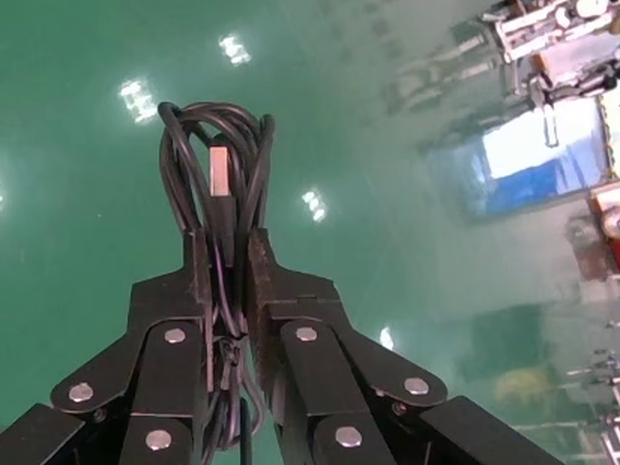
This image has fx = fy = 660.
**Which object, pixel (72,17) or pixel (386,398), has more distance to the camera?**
Pixel (72,17).

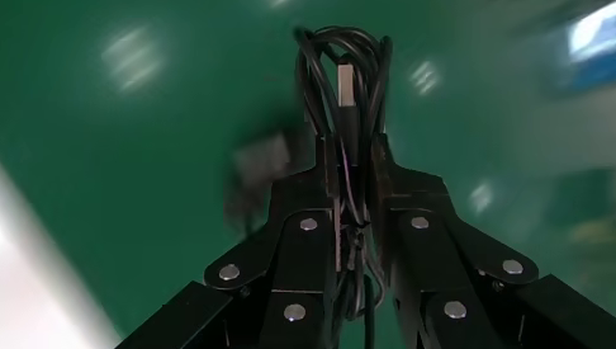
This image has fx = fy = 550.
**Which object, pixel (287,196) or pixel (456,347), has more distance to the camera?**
Pixel (287,196).

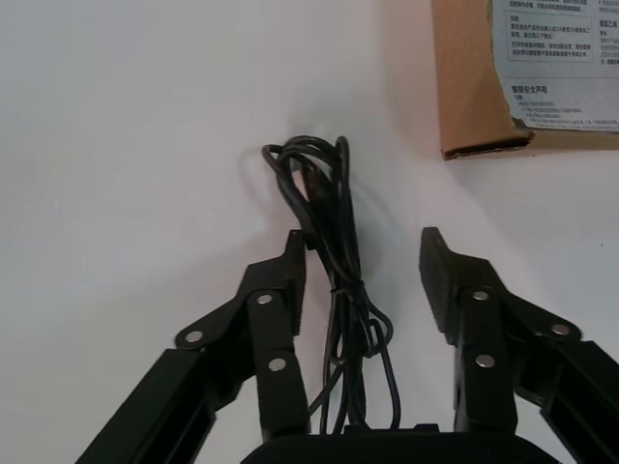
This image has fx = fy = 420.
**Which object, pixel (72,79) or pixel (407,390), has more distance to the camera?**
Pixel (407,390).

